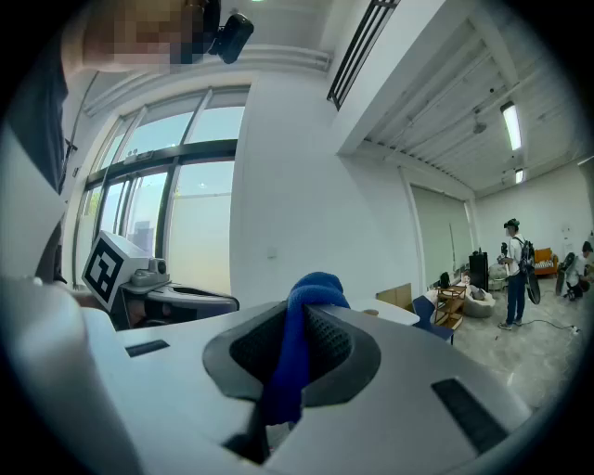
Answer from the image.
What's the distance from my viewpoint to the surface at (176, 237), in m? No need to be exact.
1.34 m

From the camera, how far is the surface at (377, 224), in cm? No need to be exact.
151 cm

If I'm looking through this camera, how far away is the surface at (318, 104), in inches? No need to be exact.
67 in

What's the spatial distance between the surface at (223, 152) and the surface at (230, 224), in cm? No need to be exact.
107 cm

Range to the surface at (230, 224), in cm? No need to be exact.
117 cm

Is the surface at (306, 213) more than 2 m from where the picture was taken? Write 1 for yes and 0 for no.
0

